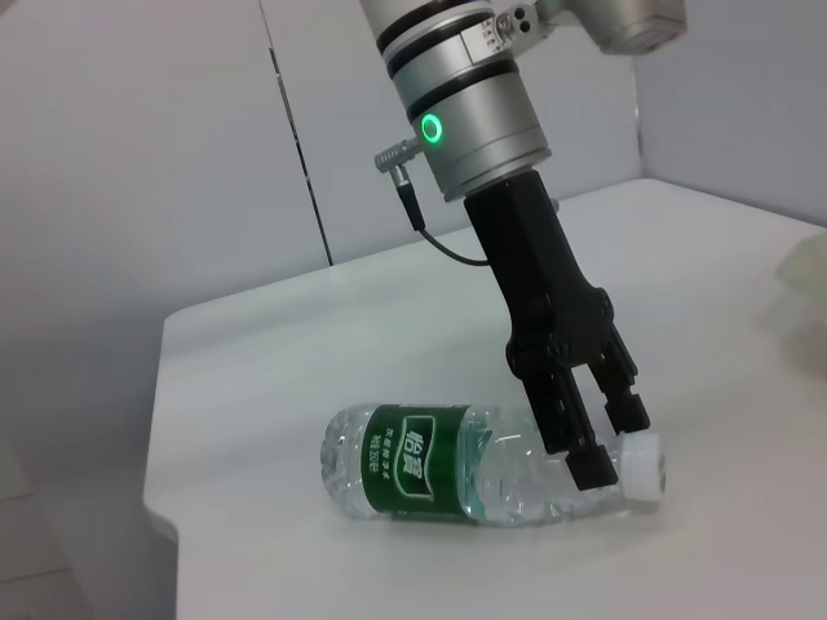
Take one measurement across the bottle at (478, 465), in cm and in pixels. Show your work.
Actual size ≈ 17.8 cm
Edges: (322, 461), (664, 470)
Apparent size = √((664 - 322)² + (470 - 461)²) = 342 px
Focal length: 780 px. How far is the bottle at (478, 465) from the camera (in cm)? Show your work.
Distance = focal length · actual size / apparent size = 780 · 17.8 / 342 = 40.6 cm
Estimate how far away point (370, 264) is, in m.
0.88
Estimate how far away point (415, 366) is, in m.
0.61
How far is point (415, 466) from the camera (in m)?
0.39
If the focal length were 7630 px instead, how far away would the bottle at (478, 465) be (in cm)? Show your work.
Distance = focal length · actual size / apparent size = 7630 · 17.8 / 342 = 397.1 cm
